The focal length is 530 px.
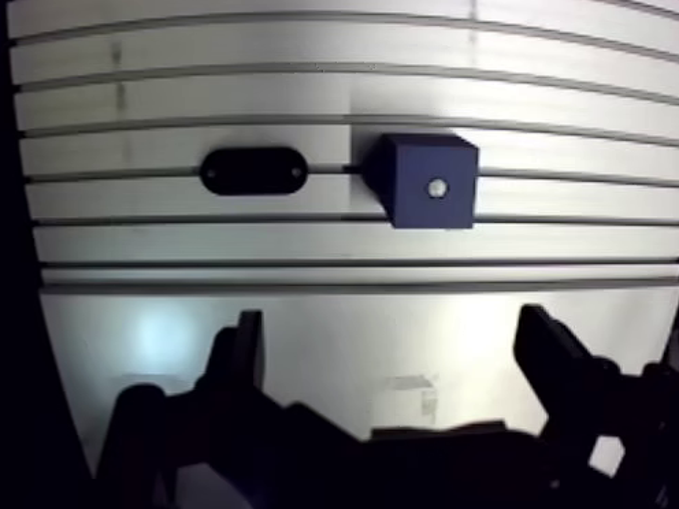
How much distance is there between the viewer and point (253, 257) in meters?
0.540

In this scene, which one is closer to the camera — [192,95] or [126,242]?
[192,95]

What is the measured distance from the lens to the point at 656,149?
0.526m

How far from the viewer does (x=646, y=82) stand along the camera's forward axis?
0.495 m

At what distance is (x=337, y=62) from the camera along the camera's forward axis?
471mm

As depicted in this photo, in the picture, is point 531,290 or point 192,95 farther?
point 531,290

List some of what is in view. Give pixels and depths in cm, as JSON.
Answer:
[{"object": "bench", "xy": [311, 333], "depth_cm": 56.5}]

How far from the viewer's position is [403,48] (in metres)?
0.471

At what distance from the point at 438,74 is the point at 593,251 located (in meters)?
0.276

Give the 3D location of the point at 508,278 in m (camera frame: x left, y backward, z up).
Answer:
(-0.191, -0.573, -0.027)

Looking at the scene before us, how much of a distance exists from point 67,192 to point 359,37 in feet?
1.101

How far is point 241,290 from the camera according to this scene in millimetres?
547

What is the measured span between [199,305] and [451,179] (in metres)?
0.288

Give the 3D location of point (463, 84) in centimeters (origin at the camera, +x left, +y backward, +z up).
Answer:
(-12.3, -48.8, 16.7)

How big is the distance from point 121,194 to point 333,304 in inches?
9.83

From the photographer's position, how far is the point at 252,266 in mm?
547

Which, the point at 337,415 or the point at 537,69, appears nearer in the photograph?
the point at 537,69

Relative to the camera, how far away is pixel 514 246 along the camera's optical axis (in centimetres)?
55.8
